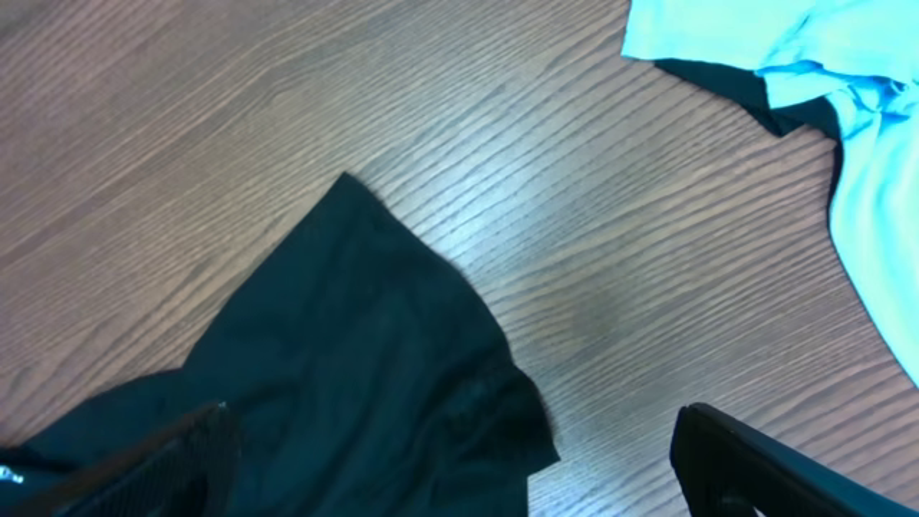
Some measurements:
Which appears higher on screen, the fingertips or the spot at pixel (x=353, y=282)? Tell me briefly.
In the image, the spot at pixel (x=353, y=282) appears higher than the fingertips.
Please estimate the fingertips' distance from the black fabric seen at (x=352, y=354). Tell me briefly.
About 26.7 cm from the black fabric seen at (x=352, y=354).
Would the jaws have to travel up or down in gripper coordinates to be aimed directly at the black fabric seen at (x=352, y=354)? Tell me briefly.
Move the gripper down.
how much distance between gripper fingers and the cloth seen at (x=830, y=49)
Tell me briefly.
About 33.7 cm.
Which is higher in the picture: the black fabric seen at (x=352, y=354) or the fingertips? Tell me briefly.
The black fabric seen at (x=352, y=354) is higher in the picture.
